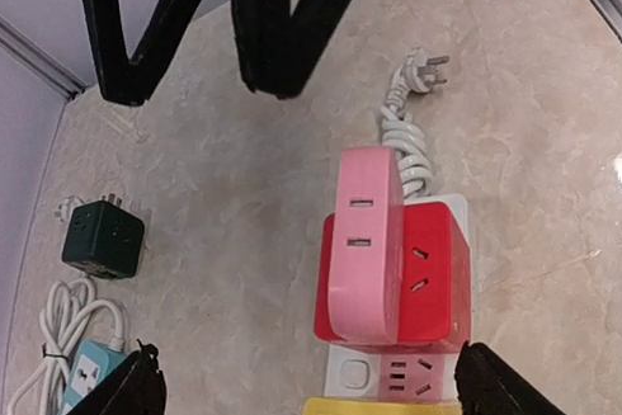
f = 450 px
Which is nearer to the fingers' tips: the white power strip at pixel (392, 371) or the red cube at pixel (434, 278)?

the red cube

